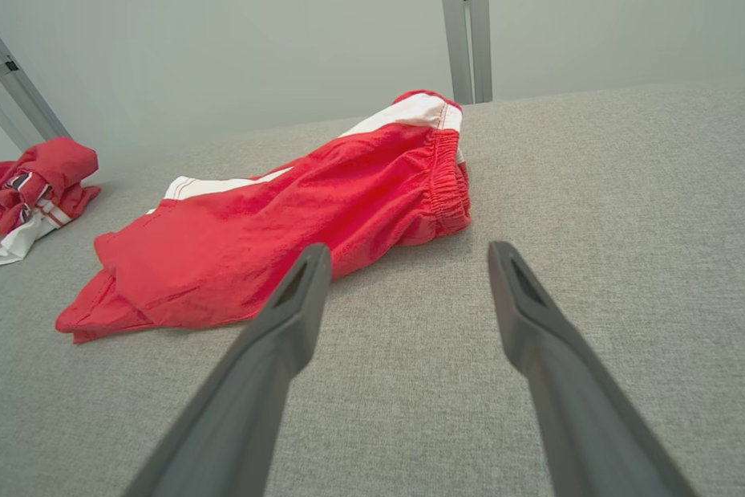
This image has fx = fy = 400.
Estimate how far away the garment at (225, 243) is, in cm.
30.0
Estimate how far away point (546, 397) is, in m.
0.072
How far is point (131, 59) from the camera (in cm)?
83.1
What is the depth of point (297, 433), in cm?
20.9
